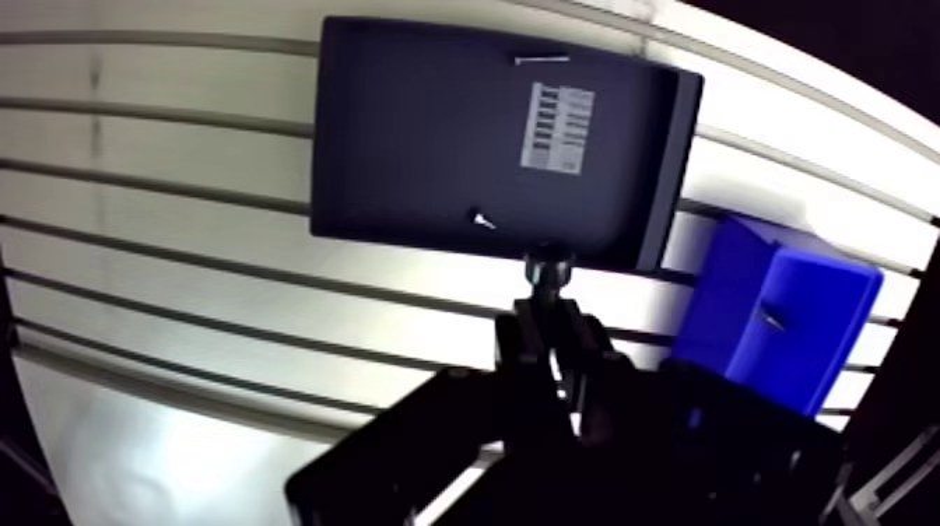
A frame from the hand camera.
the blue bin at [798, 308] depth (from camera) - 336mm
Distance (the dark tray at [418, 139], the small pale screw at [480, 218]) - 59mm
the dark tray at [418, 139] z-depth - 303mm
